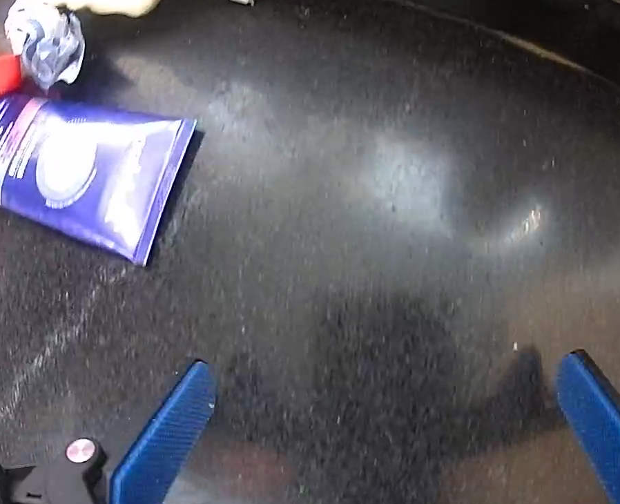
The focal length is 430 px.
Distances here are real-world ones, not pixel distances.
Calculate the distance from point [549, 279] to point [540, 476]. 68mm
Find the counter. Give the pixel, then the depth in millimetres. [386, 177], 138mm
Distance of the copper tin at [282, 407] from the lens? copper tin not visible
